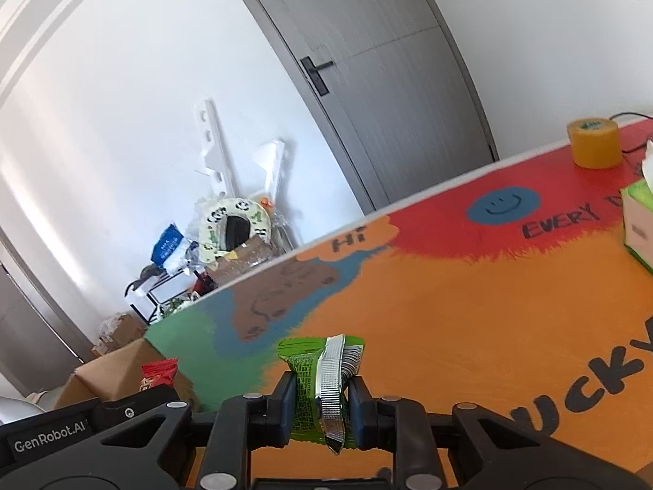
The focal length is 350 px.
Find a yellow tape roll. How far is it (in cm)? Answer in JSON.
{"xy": [594, 138], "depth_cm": 30.1}
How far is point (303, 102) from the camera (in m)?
1.58
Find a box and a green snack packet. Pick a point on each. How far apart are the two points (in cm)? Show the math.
Box: pixel (94, 374), depth ≈ 34.0 cm
Green snack packet: pixel (323, 364), depth ≈ 11.9 cm
Gap across the image ≈ 27.6 cm
Depth gap = 34.0 − 11.9 = 22.1 cm
Distance = √(gap across the image² + depth gap²) = √(27.6² + 22.1²) = 35.4 cm
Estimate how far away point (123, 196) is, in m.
1.87
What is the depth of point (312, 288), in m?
0.43
